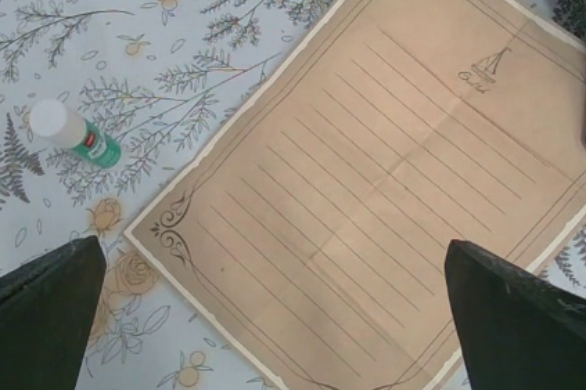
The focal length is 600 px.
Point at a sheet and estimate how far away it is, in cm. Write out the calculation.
Pixel: (402, 145)
Edge pixels: (241, 352), (545, 22)
Apparent size = sqrt((545 - 241)^2 + (352 - 22)^2) = 449 px
Real size ≈ 25.7 cm
Depth = focal length * real size / apparent size = 600 * 25.7 / 449 = 34.3 cm
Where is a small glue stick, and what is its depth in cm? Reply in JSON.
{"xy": [60, 125], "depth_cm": 28.3}
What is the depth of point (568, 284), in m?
0.315
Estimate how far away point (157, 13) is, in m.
0.380
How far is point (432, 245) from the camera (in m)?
0.325
